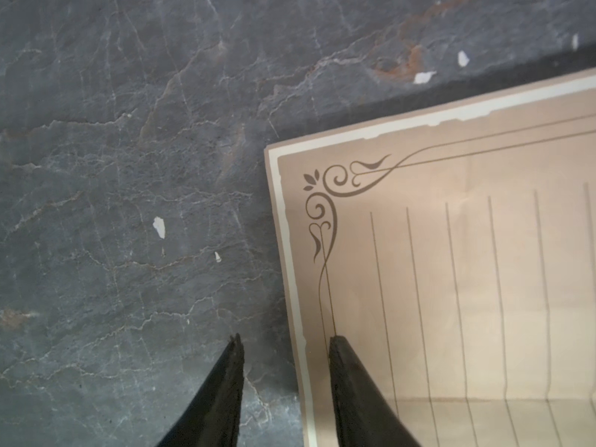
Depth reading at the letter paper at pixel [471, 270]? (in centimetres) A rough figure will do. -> 9 cm
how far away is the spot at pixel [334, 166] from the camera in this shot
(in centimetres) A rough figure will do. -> 9 cm
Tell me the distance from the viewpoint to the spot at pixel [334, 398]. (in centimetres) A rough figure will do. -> 9 cm
